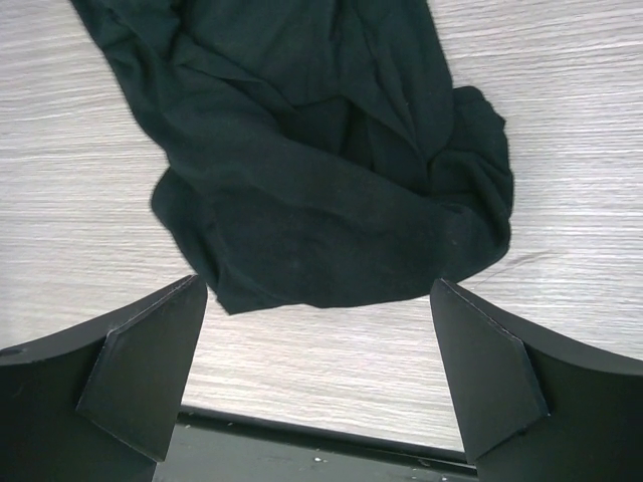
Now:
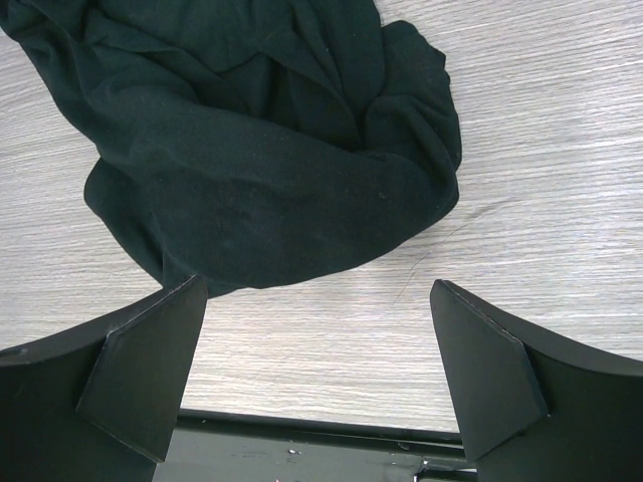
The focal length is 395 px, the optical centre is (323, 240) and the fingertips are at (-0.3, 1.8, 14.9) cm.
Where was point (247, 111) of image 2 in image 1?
[322, 146]
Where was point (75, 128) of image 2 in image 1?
[147, 137]
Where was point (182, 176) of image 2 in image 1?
[252, 196]
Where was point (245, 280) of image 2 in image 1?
[309, 299]
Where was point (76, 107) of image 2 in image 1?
[151, 118]
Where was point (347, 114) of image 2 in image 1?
[420, 163]
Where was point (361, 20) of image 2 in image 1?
[436, 80]
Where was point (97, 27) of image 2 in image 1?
[187, 51]
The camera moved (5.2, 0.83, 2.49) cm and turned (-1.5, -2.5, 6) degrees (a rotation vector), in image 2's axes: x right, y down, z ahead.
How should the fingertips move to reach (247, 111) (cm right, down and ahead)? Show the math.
Match in image 1: (322, 146)
Lens distortion: small
Without the rotation = (322, 146) rotated by (1.5, 2.5, -6) degrees = (329, 135)
Disparity in x = 329 - 247 = 82 px
Pixels from centre = 329 - 323 = 6 px
Depth = (focal length * move right - pixels from centre * move ahead) / disparity = (395 * 5.2 - 6 * 2.49) / 82 = (2054 - 14.94) / 82 = 2039.06 / 82 = 24.9 cm
Right of the camera = (x - centre x) * depth / focal length = (247 - 323) * 24.9 / 395 = -4.8 cm
Down from the camera = (y - centre y) * depth / focal length = (111 - 240) * 24.9 / 395 = -8.1 cm
Offset = (right, down, depth) - fingertips = (-4.8, -8.1, 24.9) - (-0.3, 1.8, 14.9) = (-4.5, -9.9, 10.0) cm
Between the fingers? no
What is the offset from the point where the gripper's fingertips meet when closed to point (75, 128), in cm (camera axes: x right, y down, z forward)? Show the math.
Match in image 1: (147, 137)
Lens distortion: small
Without the rotation = (147, 137) rotated by (1.5, 2.5, -6) degrees = (156, 146)
Disparity in x = 156 - 75 = 81 px
Pixels from centre = 156 - 323 = -167 px
Depth = (focal length * move right - pixels from centre * move ahead) / disparity = (395 * 5.2 - (-167) * 2.49) / 81 = (2054 - (-415.83)) / 81 = 2469.83 / 81 = 30.5 cm
Right of the camera ≈ -19.4 cm
Down from the camera ≈ -8.8 cm
Offset = (right, down, depth) - fingertips = (-19.4, -8.8, 30.5) - (-0.3, 1.8, 14.9) = (-19.1, -10.6, 15.6) cm
Between the fingers? no
